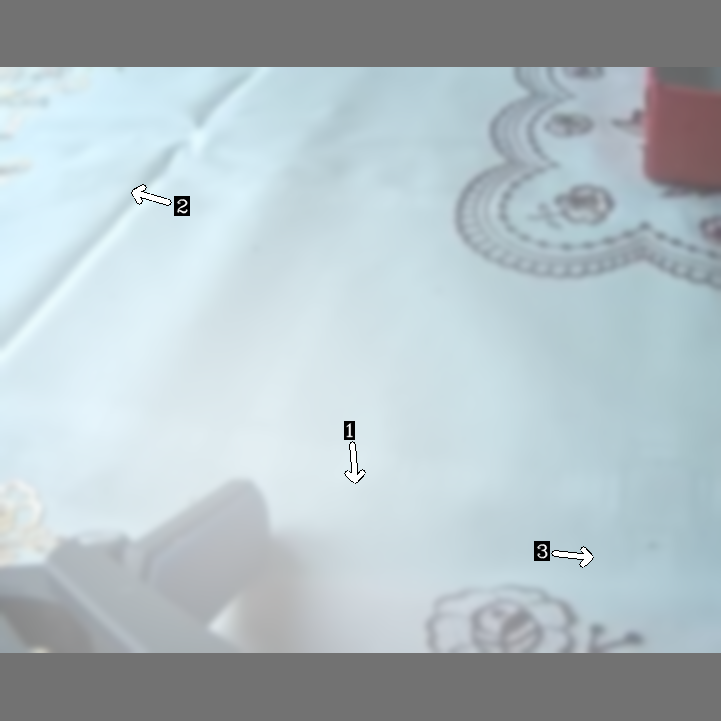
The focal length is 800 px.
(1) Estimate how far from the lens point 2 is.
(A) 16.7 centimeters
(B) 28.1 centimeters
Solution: (B)
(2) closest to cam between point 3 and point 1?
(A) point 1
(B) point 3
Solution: (B)
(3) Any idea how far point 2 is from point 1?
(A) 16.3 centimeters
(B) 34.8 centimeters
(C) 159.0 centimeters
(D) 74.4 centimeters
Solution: (A)
